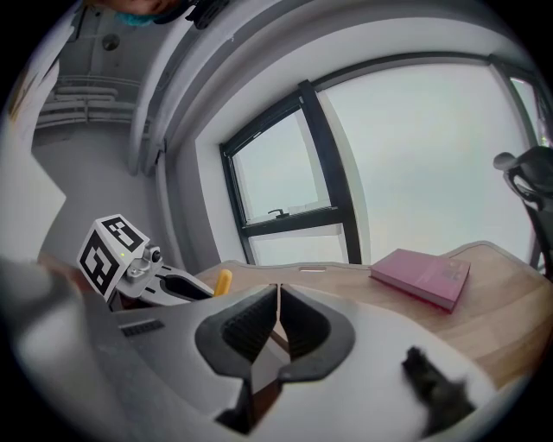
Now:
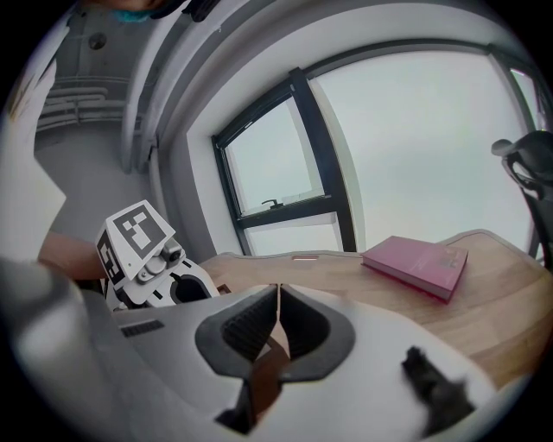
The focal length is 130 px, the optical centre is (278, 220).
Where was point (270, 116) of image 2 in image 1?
[278, 126]
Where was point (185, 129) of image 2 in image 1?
[194, 136]
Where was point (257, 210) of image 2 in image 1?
[263, 219]
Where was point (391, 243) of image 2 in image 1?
[398, 255]
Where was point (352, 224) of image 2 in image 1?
[358, 236]
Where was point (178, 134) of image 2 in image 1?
[186, 140]
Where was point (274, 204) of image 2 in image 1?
[280, 213]
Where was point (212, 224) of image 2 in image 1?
[218, 232]
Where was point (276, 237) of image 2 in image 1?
[281, 247]
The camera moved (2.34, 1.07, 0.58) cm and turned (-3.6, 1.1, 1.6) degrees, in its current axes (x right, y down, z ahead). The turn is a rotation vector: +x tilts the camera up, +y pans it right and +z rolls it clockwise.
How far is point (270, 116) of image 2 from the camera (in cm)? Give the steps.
Same point in image 1: (278, 126)
Lens distortion: too large to triangulate
Estimated depth ≈ 81.1 cm
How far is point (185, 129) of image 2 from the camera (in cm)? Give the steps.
Same point in image 1: (194, 136)
Lens distortion: too large to triangulate
Estimated depth ≈ 87.0 cm
